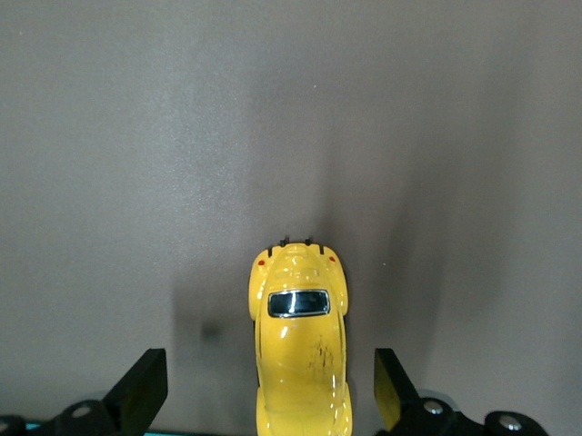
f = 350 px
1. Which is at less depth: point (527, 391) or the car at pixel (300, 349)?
the car at pixel (300, 349)
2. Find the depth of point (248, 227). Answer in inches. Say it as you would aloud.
seven inches
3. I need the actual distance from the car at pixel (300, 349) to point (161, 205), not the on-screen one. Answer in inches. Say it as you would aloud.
four inches
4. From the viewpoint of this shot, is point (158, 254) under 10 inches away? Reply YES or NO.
YES
